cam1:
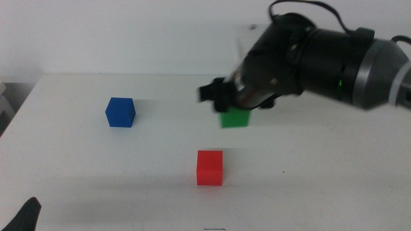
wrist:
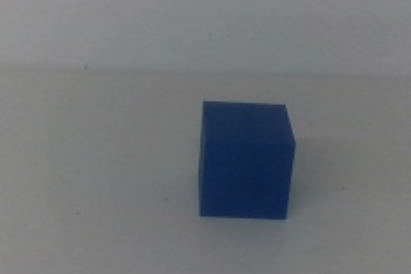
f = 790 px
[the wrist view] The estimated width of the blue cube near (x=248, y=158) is 0.052 meters.
